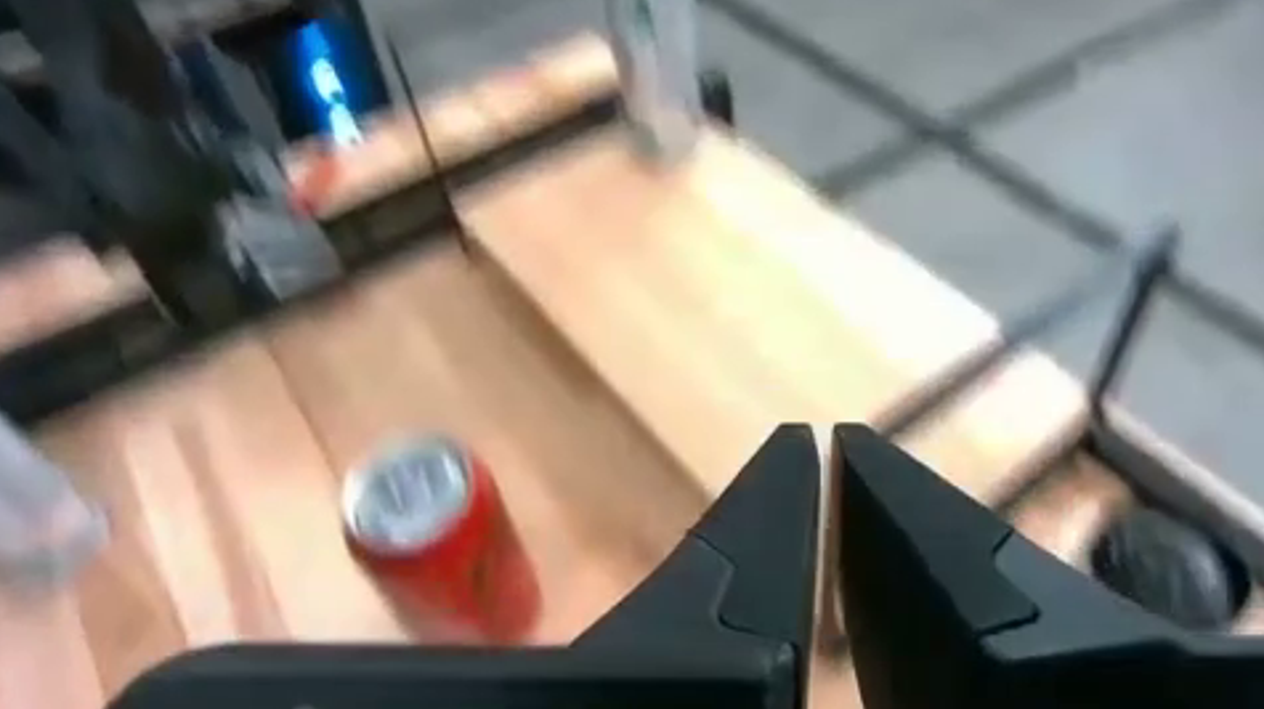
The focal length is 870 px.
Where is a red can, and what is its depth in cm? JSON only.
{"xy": [431, 537], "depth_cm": 34.9}
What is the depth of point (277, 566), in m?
0.475
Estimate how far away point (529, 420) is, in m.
0.539
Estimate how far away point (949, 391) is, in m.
0.487
